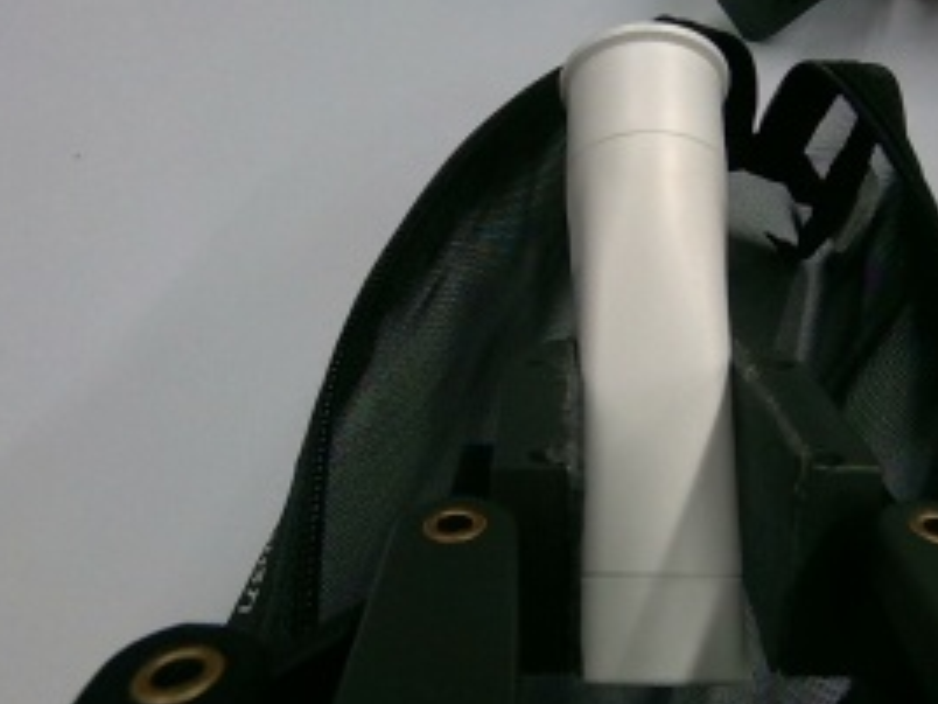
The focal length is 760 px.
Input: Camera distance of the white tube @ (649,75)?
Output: 12 cm.
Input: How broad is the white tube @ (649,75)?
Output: 2 cm.
